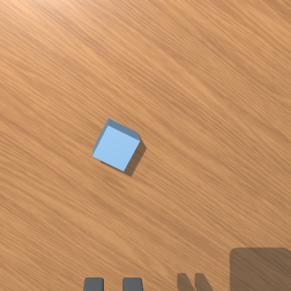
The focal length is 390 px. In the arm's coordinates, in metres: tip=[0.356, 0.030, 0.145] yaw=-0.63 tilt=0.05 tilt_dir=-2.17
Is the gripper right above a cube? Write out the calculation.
Cube: at (116, 144)
Going straight down, the gripper lands at: (112, 138)
Gap right in the image ≈ 0.003 m
Gap up in the image ≈ -0.005 m
Image right, in the arm's axes = (cos(yaw), sin(yaw)) = (cos(-0.63), sin(-0.63)) = (0.808, -0.589)
Image up, in the arm's axes = (-sin(yaw), cos(yaw)) = (0.589, 0.808)
Move = gap right × image right + gap up × image up = 0.003 × (0.808, -0.589) + (-0.005) × (0.589, 0.808) = (-0.001, -0.006) m
Goal = tip + move = (0.356, 0.030) + (-0.001, -0.006) = (0.355, 0.024) m
Length of the move = √((-0.001)² + (-0.006)²) = 0.006 m
Lined up (within 0.02 m)? 0.006 < 0.02, so yes
